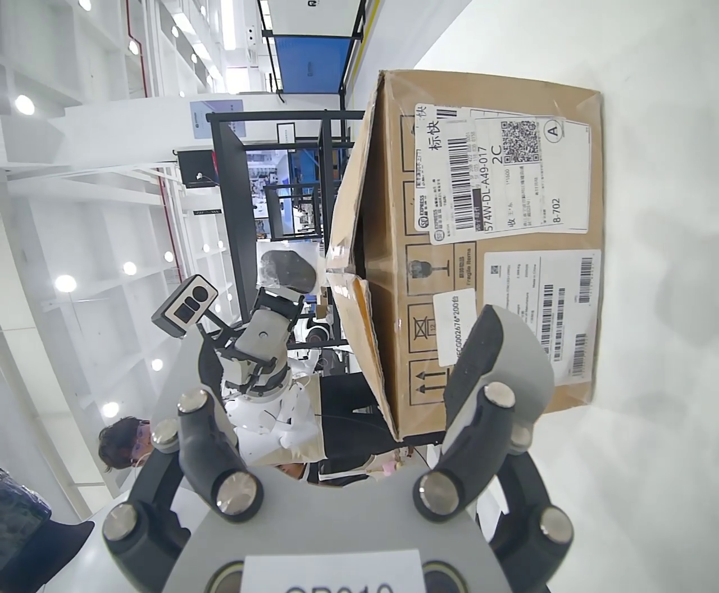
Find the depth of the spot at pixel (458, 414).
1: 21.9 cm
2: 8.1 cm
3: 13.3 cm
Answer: 2
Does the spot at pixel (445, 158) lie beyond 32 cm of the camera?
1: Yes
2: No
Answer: 2
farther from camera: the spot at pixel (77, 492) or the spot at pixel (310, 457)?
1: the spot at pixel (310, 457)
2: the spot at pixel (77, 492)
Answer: 2
